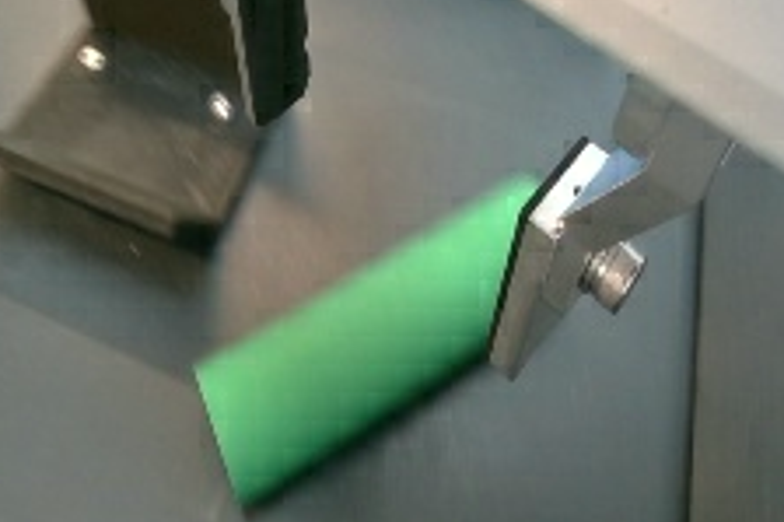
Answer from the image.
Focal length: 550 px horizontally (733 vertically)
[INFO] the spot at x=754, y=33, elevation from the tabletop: 16 cm
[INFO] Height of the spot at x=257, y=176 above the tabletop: 0 cm
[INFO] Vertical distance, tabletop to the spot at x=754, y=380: 2 cm
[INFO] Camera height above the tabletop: 20 cm
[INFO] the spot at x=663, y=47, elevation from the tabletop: 16 cm
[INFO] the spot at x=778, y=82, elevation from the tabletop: 16 cm
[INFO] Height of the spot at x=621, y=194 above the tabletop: 13 cm
